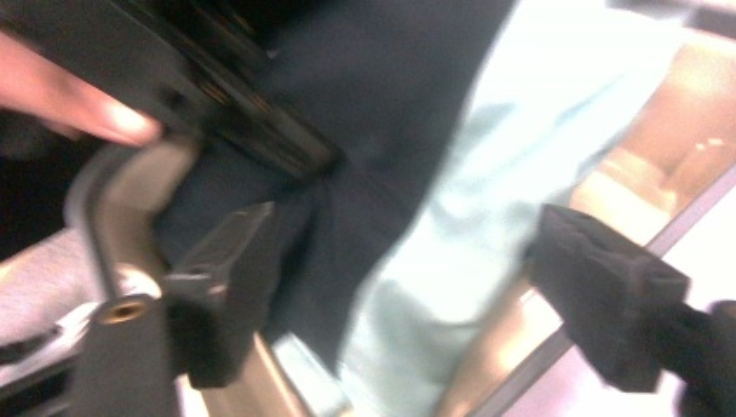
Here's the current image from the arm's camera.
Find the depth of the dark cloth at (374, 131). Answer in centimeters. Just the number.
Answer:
16.4
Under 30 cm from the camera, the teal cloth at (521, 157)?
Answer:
Yes.
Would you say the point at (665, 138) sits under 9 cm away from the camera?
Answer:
No.
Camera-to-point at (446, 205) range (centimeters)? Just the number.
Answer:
16.3
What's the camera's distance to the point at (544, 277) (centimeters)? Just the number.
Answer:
9.3
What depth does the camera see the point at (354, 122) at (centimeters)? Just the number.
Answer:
16.7
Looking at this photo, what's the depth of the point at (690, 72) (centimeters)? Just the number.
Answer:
17.2
